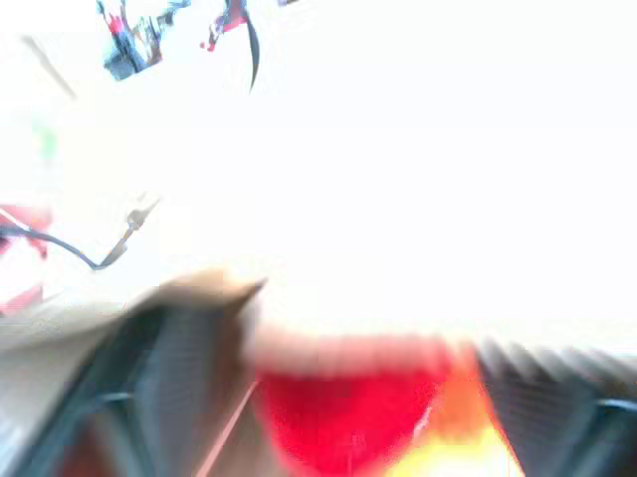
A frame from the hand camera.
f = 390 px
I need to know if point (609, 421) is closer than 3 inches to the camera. Yes.
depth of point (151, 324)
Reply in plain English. Relative to the camera, point (151, 324) sits at a depth of 6.3 centimeters.
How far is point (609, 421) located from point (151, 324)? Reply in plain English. Measured in 3D, the distance from point (609, 421) to point (151, 324) is 7.0 centimeters.
